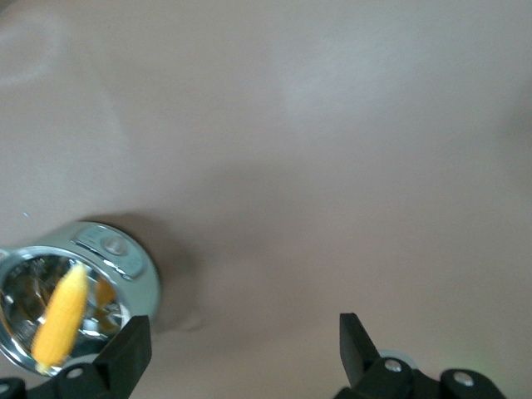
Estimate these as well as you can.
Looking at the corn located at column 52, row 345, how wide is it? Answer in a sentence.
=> In reality, the corn located at column 52, row 345 is 5.2cm wide.
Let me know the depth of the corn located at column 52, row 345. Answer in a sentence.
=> Relative to the camera, the corn located at column 52, row 345 sits at a depth of 47.7cm.
